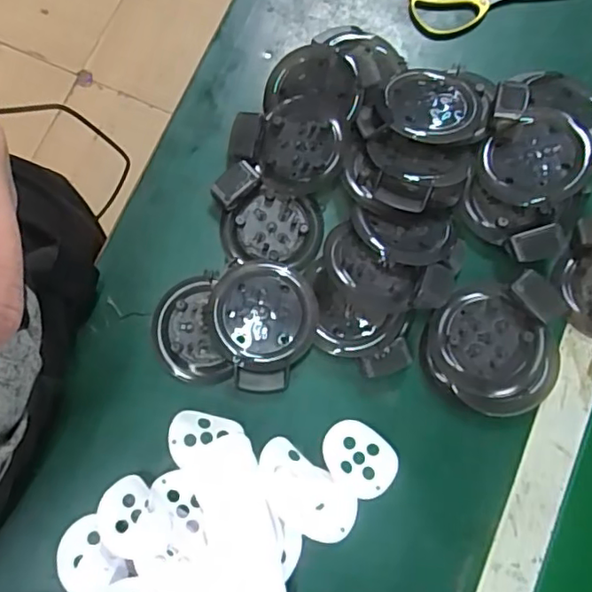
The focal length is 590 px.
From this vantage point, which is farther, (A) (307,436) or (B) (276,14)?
(B) (276,14)

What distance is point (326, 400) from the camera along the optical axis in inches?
19.71

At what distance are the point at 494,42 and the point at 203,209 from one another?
0.321m

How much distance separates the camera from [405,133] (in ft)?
1.663

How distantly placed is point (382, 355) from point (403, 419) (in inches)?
2.37

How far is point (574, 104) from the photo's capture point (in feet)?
1.723

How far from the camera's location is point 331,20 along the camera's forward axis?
565 millimetres

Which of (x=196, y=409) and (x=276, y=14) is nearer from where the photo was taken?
(x=196, y=409)

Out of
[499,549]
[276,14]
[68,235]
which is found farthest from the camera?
[276,14]

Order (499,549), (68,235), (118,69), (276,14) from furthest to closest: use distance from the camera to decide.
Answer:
(118,69) > (276,14) > (499,549) > (68,235)

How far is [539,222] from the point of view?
0.510 metres

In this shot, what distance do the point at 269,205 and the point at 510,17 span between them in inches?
12.02

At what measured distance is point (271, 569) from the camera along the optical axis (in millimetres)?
460

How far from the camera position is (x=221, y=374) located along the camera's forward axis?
0.498 meters

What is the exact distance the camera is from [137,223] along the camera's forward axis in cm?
53.0

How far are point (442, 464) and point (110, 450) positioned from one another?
27.4 centimetres

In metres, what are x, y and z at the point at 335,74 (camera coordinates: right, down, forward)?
(0.035, -0.204, 0.531)

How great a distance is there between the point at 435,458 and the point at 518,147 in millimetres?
273

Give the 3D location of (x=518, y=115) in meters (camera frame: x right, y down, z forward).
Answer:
(0.189, -0.156, 0.510)

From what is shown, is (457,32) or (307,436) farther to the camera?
(457,32)

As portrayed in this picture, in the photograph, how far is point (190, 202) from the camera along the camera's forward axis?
0.529m

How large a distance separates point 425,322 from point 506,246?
96 millimetres

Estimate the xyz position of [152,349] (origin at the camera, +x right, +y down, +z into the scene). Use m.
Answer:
(-0.124, 0.045, 0.500)
